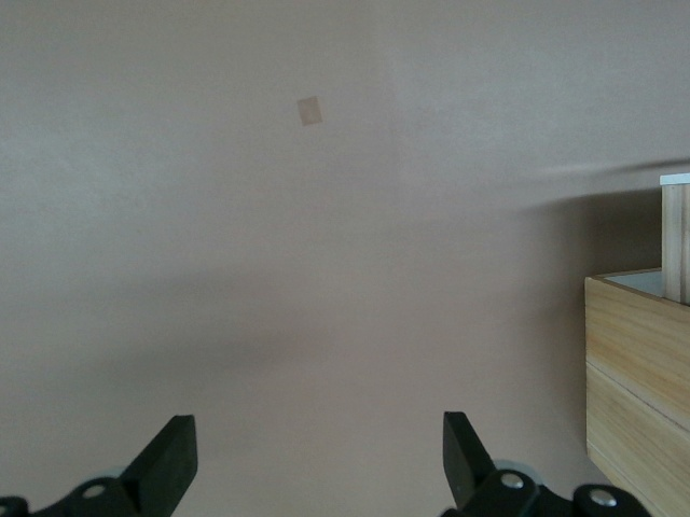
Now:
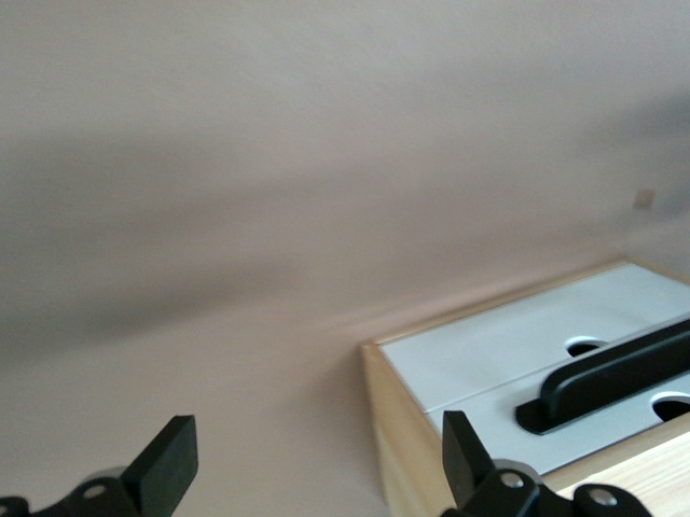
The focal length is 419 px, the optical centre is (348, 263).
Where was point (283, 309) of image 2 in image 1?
[527, 241]
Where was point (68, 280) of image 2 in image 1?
[400, 197]
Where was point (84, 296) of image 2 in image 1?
[406, 209]
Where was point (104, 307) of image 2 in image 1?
[415, 219]
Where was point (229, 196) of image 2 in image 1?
[505, 153]
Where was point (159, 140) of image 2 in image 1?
[470, 113]
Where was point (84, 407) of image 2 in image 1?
[386, 290]
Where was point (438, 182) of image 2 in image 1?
[656, 157]
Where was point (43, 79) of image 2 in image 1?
[419, 75]
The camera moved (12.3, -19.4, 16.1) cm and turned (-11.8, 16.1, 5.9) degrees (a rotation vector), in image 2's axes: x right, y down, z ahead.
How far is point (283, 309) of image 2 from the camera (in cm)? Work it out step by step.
In image 1: (527, 241)
Lens distortion: small
Without the rotation = (527, 241) rotated by (11.8, -16.1, -5.9) degrees = (396, 145)
Parallax in y = 145 - 309 = -164 px
Pixels from centre = 145 - 263 = -118 px
Depth = (focal length · move down - pixels from centre · move ahead) / parallax = (419 · (-19.4) - (-118) · 16.1) / (-164) = (-8128.6 - (-1899.8)) / (-164) = -6228.8 / (-164) = 38.0 cm
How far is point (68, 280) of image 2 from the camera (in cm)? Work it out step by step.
In image 1: (400, 197)
Lens distortion: small
Without the rotation = (400, 197) rotated by (11.8, -16.1, -5.9) degrees = (269, 104)
Parallax in x = 269 - 68 = 201 px
Pixels from centre = 269 - 348 = -79 px
Depth = (focal length · move right - pixels from centre · move ahead) / parallax = (419 · 12.3 - (-79) · 16.1) / 201 = (5153.7 - (-1271.9)) / 201 = 6425.6 / 201 = 32.0 cm
